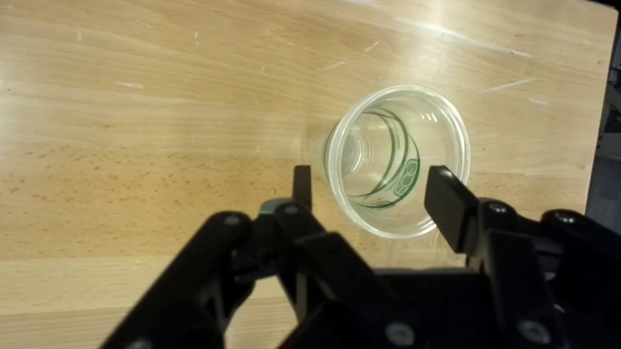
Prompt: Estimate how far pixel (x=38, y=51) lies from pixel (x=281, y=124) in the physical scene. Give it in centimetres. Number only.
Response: 17.8

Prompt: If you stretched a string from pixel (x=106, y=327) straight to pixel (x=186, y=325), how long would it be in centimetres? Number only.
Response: 26.3

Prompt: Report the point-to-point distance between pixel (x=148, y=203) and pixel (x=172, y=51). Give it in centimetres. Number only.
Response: 12.0

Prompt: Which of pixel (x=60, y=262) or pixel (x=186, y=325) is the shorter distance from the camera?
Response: pixel (x=186, y=325)

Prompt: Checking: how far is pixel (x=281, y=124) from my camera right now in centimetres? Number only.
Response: 30.7

